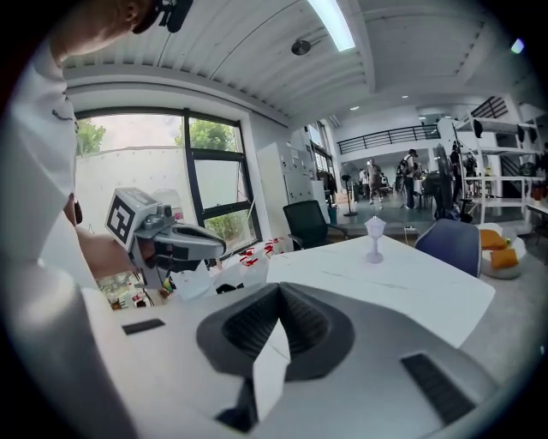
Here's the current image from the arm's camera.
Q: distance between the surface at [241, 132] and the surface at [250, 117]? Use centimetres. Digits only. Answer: 29.1
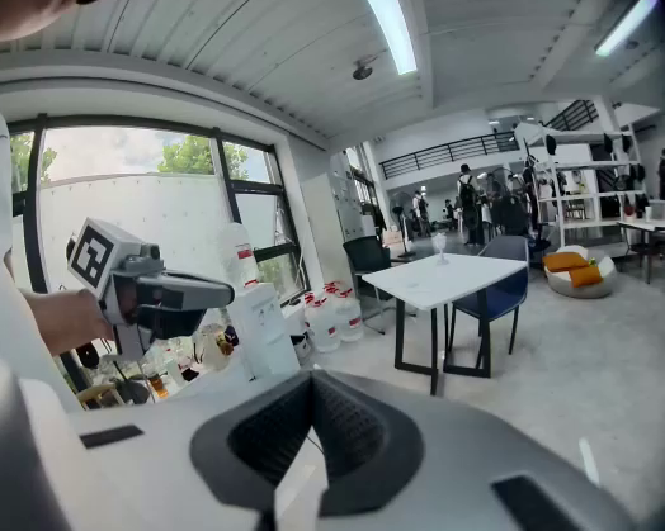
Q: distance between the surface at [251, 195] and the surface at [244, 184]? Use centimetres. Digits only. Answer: 19.5
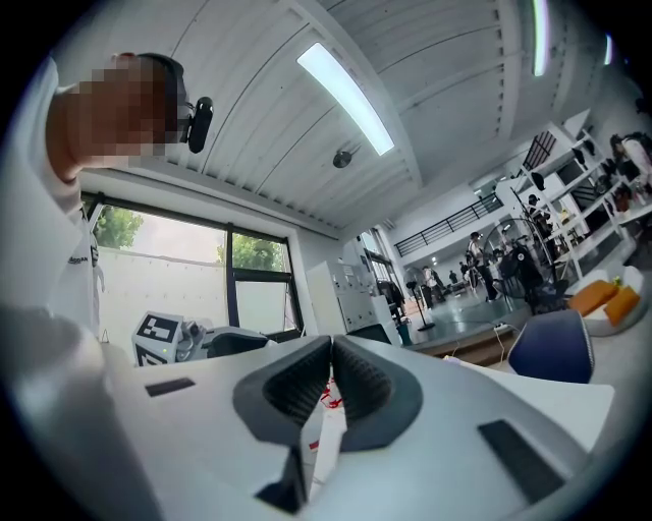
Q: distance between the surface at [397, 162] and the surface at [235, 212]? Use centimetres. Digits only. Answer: 232.4
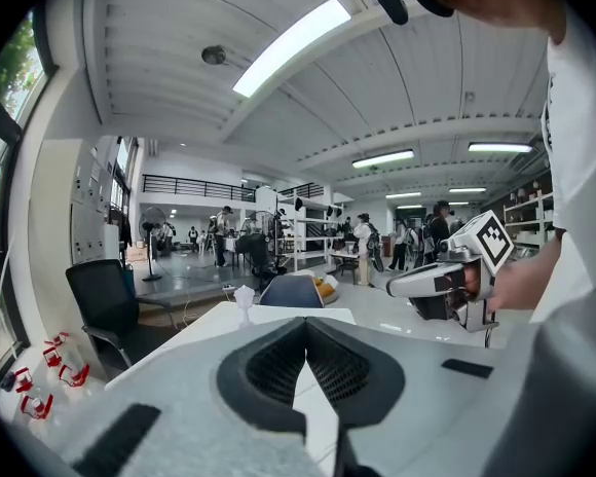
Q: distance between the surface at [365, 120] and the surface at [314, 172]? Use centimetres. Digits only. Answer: 221.7
